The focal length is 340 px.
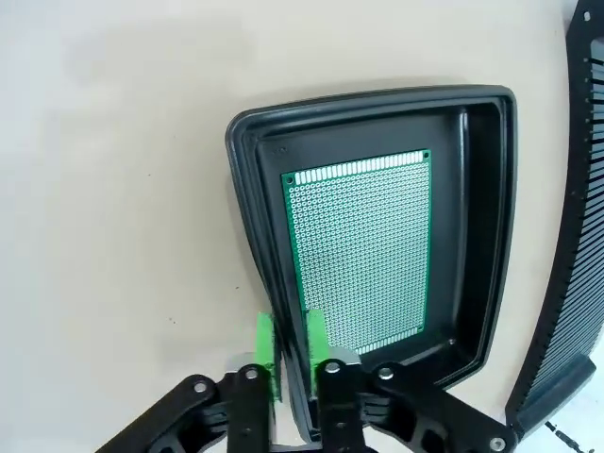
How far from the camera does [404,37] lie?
138mm

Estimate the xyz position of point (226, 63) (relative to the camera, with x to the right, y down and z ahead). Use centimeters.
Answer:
(-2.9, -6.6, 12.1)

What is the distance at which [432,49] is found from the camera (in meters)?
0.14

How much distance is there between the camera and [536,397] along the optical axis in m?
0.32

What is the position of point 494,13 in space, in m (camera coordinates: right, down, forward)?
(0.112, -0.126, 0.147)

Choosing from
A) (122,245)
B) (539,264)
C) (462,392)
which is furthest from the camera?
(462,392)

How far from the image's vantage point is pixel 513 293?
0.776ft

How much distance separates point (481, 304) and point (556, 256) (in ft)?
0.42

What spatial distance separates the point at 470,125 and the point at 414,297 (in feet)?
0.34

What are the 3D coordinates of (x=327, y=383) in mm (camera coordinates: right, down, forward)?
(8, 46, 97)

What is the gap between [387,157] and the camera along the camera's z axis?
0.15 metres

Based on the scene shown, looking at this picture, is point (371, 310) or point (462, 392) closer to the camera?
point (371, 310)

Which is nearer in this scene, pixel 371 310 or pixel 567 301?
pixel 371 310

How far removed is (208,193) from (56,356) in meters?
0.12

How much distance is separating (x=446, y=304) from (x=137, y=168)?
0.631ft

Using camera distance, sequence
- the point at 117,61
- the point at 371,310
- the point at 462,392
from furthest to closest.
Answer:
the point at 462,392, the point at 371,310, the point at 117,61

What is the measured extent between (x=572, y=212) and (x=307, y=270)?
22.7 cm

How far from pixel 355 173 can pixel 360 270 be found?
0.05 metres

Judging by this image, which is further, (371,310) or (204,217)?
(371,310)

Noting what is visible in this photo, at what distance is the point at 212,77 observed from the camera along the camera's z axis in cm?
12.2

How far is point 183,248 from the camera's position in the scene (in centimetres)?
14.2

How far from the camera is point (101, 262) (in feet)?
0.43

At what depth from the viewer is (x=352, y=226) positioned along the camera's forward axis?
0.16m
